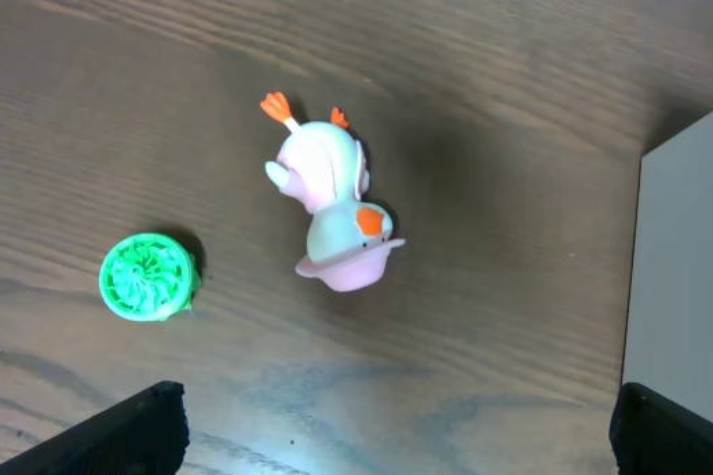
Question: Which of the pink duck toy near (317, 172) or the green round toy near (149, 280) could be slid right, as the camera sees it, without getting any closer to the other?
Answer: The pink duck toy.

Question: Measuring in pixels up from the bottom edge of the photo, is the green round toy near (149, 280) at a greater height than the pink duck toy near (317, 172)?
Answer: No.

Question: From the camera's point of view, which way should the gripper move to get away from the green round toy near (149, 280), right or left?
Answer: Right.

